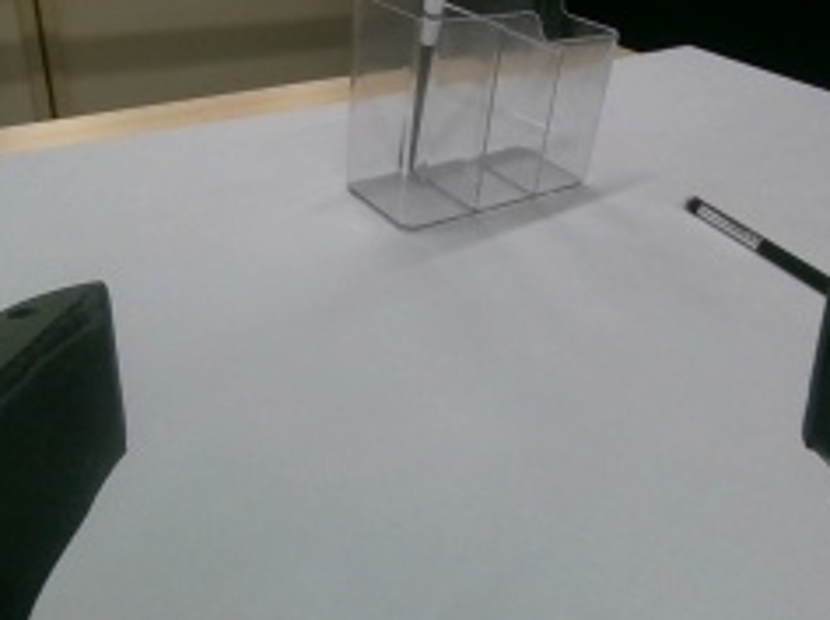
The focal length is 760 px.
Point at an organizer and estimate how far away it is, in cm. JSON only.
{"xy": [495, 148], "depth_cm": 36.8}
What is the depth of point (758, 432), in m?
0.262
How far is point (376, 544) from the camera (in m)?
0.211
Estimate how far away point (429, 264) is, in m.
0.341
